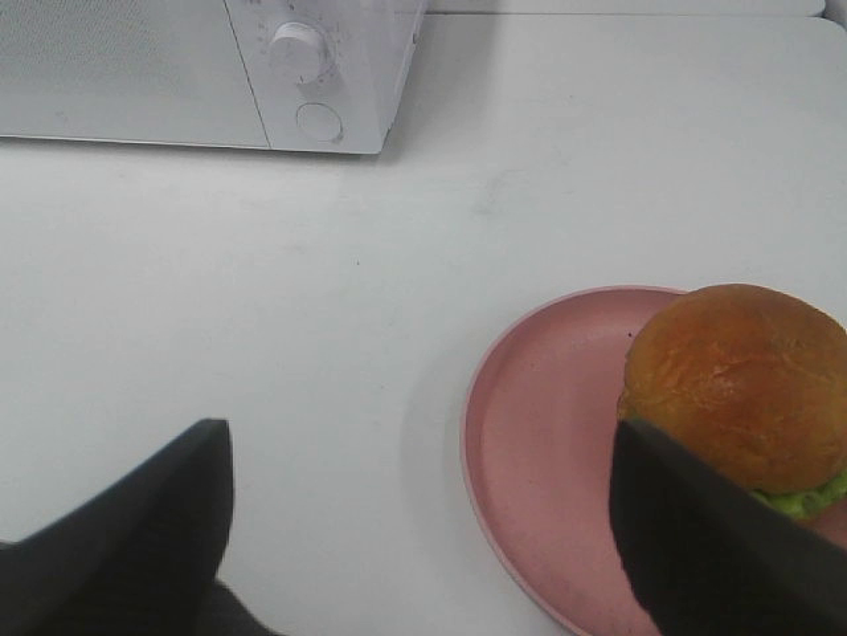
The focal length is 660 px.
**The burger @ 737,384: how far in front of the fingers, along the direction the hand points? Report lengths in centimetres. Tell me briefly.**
The burger @ 737,384 is 14.8 cm ahead.

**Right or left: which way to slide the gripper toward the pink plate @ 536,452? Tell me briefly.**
Right, that's it.

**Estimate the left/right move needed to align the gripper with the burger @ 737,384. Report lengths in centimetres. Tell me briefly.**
Probably 13.7 cm right.

